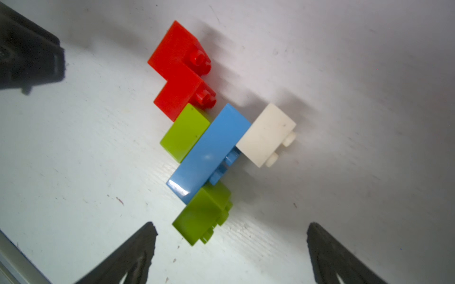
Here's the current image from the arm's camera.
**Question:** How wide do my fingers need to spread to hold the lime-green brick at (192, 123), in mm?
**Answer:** 19 millimeters

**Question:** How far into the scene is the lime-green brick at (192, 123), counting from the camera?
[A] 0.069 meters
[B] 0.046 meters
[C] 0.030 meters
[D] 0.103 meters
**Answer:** [D] 0.103 meters

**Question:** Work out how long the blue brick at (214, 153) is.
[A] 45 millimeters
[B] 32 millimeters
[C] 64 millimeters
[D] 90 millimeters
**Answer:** [C] 64 millimeters

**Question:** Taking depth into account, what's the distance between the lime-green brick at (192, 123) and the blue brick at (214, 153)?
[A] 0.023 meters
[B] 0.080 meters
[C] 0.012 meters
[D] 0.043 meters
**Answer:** [A] 0.023 meters

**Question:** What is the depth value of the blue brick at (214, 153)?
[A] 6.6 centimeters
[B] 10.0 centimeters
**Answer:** [B] 10.0 centimeters

